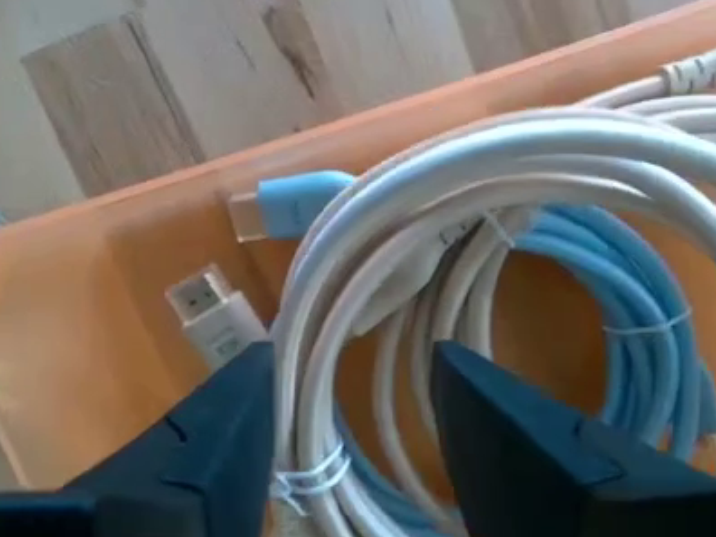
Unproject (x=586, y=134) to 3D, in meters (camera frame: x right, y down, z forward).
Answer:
(0.049, -0.029, 0.131)

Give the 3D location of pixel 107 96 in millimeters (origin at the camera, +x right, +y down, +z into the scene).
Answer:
(-81, -56, 182)

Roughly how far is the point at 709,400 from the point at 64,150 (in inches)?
8.79

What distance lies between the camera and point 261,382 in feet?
0.282

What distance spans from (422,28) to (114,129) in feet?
0.344

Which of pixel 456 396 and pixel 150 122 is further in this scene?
pixel 150 122

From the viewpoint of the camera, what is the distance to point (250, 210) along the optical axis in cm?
18.1

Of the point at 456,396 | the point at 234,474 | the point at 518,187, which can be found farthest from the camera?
the point at 518,187

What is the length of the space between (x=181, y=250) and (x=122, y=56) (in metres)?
0.065

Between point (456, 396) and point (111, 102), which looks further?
point (111, 102)

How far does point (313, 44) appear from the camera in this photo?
0.612ft

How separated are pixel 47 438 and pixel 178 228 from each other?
74 mm

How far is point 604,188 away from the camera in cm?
13.8

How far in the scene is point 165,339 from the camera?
19.2 cm

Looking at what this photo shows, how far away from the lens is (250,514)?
79mm

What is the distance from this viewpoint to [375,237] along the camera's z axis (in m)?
0.138

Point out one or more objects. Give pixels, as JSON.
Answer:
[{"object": "orange tray", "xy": [78, 315]}, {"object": "white cable", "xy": [566, 152]}, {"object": "blue cable", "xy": [639, 328]}]

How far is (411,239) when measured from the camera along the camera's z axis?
0.451ft
